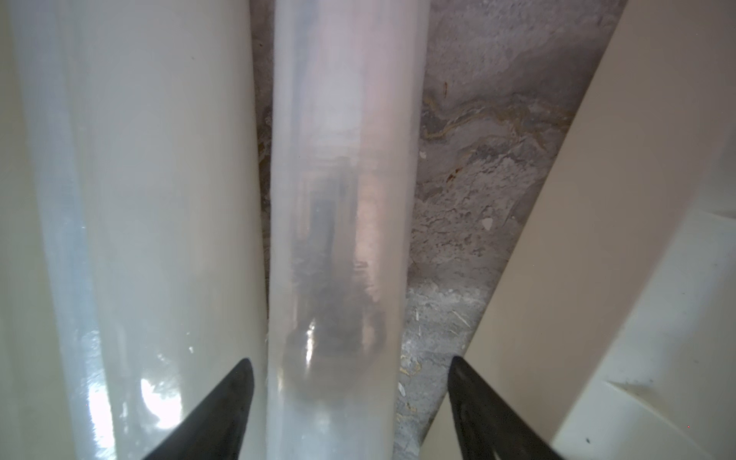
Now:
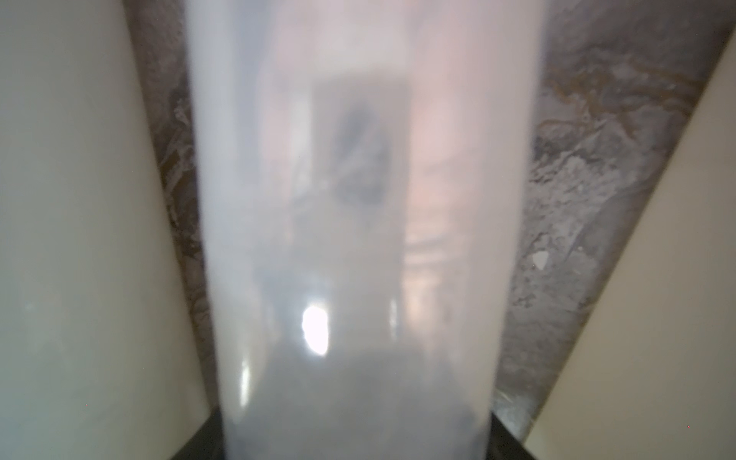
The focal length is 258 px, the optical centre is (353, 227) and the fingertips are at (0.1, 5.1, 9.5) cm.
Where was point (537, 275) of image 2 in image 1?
[485, 234]
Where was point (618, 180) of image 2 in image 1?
[535, 174]
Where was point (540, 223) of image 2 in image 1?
[486, 199]
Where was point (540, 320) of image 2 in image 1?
[488, 266]
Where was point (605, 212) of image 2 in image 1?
[528, 194]
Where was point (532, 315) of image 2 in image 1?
[482, 262]
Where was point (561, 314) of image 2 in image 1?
[501, 262]
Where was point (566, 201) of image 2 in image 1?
[503, 185]
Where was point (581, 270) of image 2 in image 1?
[514, 232]
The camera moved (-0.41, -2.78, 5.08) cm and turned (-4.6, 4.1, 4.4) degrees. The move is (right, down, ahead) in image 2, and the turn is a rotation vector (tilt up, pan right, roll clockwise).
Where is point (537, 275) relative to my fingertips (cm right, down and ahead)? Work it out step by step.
Match in image 1: (485, 234)
Lens distortion: small
With the camera's turn undone = (485, 234) rotated by (4.6, -4.1, -4.4) degrees = (462, 204)
Parallax in x = 462 - 537 = -75 px
Pixels from centre = 462 - 353 = 109 px
Depth = (focal length × move right - pixels from centre × move ahead) / parallax = (258 × (-0.41) - 109 × 5.08) / (-75) = (-105.78 - 553.72) / (-75) = -659.5 / (-75) = 8.8 cm
Right of the camera = (x - centre x) × depth / focal length = (537 - 353) × 8.8 / 258 = 6.3 cm
Down from the camera = (y - centre y) × depth / focal length = (275 - 227) × 8.8 / 258 = 1.6 cm
From the fingertips = (right, down, depth) - fingertips = (6.3, 1.6, 8.8) - (0.1, 5.1, 9.5) = (6.2, -3.5, -0.7) cm
Would closing now pinch that exact spot? no
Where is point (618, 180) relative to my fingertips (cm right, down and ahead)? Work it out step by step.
Match in image 1: (535, 174)
Lens distortion: small
With the camera's turn undone = (535, 174) rotated by (4.6, -4.1, -4.4) degrees = (507, 142)
Parallax in x = 507 - 618 = -111 px
Pixels from centre = 507 - 353 = 154 px
Depth = (focal length × move right - pixels from centre × move ahead) / parallax = (258 × (-0.41) - 154 × 5.08) / (-111) = (-105.78 - 782.32) / (-111) = -888.1 / (-111) = 8.0 cm
Right of the camera ≈ 8.3 cm
Down from the camera ≈ -1.3 cm
From the fingertips = (right, down, depth) - fingertips = (8.3, -1.3, 8.0) - (0.1, 5.1, 9.5) = (8.2, -6.4, -1.5) cm
Would closing now pinch that exact spot? no
